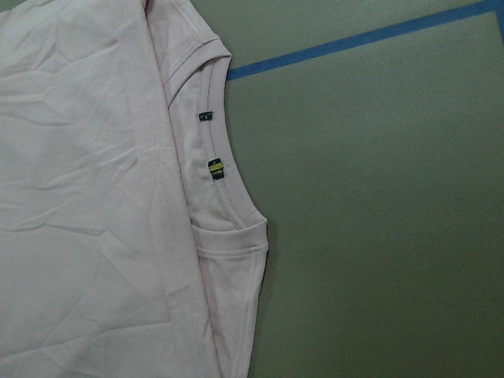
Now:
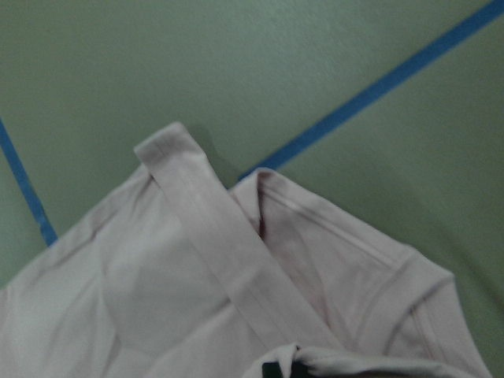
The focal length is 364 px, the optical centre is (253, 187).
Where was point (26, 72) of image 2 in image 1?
out of view
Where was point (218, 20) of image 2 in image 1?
out of view
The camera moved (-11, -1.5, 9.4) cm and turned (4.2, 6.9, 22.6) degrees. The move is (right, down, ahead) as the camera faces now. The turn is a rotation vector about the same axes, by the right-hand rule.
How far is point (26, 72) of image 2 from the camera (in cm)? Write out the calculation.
In image 1: out of view, so can't triangulate
Depth: about 28.5 cm
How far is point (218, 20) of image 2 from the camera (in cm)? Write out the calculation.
In image 1: out of view, so can't triangulate
Depth: about 24.5 cm
